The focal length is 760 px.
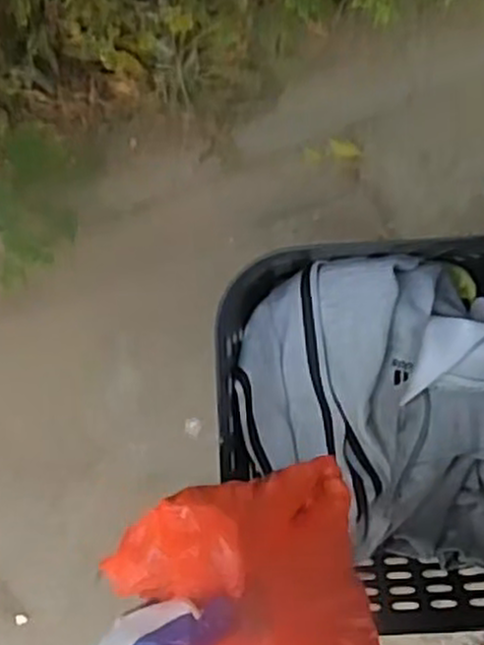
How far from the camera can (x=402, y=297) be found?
0.700m

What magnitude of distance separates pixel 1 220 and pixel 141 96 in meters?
0.292

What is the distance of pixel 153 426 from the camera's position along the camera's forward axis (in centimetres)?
138.4

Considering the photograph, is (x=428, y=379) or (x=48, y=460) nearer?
(x=428, y=379)

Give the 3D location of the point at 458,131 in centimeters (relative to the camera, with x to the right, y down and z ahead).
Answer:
(37.2, -32.4, 136.4)

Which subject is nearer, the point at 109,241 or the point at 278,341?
the point at 278,341

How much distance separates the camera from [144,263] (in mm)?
1364

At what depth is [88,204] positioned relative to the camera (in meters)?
1.324

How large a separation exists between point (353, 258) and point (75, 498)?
2.832 feet

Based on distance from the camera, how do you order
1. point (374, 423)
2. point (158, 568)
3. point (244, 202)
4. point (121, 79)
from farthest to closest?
point (244, 202) → point (121, 79) → point (374, 423) → point (158, 568)

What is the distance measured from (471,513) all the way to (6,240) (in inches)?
32.19

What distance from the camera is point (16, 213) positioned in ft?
3.962

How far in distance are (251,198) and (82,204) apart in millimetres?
288

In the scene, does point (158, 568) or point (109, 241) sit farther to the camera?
point (109, 241)

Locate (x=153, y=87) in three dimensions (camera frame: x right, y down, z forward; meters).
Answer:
(-0.139, -0.366, 1.257)

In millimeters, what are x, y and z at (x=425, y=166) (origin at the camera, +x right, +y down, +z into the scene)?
(321, -268, 1382)

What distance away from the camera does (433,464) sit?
74.7 centimetres

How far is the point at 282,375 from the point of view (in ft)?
2.361

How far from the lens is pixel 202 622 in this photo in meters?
0.384

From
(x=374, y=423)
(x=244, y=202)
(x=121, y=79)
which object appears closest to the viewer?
(x=374, y=423)

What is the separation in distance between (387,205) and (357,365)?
762 millimetres

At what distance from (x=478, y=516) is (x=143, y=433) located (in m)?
0.754

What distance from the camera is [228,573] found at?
0.390 m
